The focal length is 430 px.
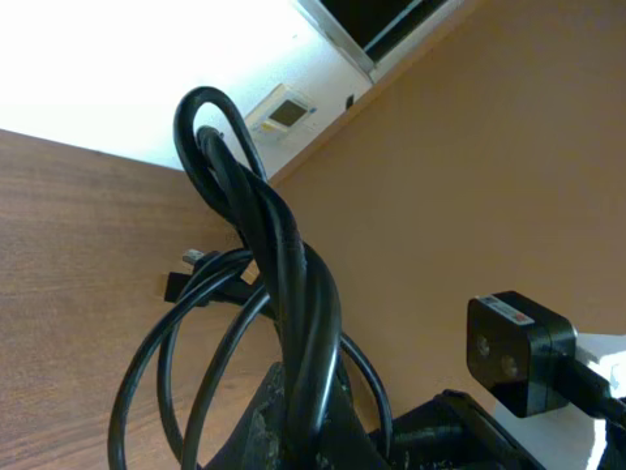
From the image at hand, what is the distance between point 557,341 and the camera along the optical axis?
0.555ft

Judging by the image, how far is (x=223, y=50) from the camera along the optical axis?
63.2 centimetres

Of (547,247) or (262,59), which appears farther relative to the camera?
(547,247)

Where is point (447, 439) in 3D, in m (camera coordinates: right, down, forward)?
(0.062, 0.094, 0.194)

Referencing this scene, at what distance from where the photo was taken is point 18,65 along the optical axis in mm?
494

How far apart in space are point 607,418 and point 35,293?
1.678ft

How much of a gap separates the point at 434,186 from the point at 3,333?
2.465ft

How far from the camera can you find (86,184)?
0.614 meters

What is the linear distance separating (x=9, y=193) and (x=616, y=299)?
91.8 cm

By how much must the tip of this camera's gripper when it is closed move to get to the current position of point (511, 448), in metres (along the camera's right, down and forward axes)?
(0.089, 0.060, 0.090)

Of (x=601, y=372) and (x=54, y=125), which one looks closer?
(x=601, y=372)

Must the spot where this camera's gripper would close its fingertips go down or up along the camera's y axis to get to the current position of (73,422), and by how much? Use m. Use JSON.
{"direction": "down", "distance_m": 0.150}

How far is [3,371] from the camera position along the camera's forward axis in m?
0.389

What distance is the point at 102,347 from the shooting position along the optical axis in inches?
18.96

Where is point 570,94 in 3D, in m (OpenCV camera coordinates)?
(0.465, -0.253, 0.763)

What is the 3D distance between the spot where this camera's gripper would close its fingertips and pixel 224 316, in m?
0.610

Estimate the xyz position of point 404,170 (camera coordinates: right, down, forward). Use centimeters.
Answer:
(19.6, -13.8, 90.6)

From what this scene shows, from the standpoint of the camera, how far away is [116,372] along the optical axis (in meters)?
0.477

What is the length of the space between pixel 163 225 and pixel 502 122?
65.6 centimetres

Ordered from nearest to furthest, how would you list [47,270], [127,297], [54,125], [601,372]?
1. [601,372]
2. [47,270]
3. [127,297]
4. [54,125]

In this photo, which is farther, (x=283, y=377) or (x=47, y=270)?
(x=47, y=270)

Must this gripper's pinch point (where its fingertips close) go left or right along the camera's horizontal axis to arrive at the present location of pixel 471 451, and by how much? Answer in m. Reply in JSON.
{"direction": "right", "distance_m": 0.073}

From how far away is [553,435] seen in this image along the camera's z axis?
0.188 meters

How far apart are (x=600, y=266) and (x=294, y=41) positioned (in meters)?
0.646

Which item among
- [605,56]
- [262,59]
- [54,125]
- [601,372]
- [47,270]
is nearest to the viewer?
[601,372]

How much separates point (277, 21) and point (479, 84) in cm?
43.6

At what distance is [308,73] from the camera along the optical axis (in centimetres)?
78.0
